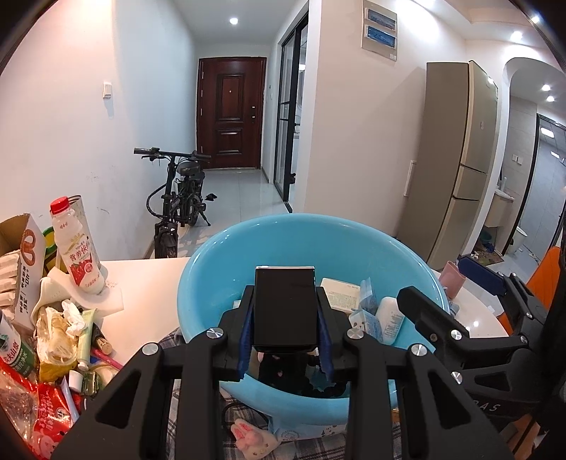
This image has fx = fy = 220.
Estimate the distance that separates the bicycle near (x=180, y=201) and the pink cup near (x=455, y=280). Answer in m. 1.58 m
Estimate the distance that separates the light blue plastic basin near (x=276, y=240) and the black box near (x=285, y=308). Answer in m. 0.24 m
Estimate the distance that separates the point at (x=405, y=95) and the point at (x=291, y=121). Answer in m. 1.26 m
